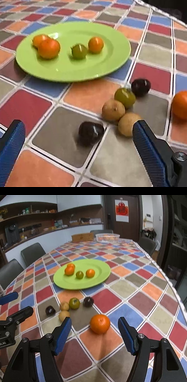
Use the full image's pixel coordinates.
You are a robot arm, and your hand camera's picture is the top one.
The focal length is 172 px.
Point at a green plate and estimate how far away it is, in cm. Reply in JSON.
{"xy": [108, 66], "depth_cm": 26.8}
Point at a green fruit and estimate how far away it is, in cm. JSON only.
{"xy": [124, 98], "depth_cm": 20.9}
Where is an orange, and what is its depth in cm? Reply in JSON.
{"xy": [183, 104], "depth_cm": 18.4}
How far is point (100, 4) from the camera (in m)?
0.601
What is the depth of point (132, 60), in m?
0.307
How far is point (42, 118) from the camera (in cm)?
21.5
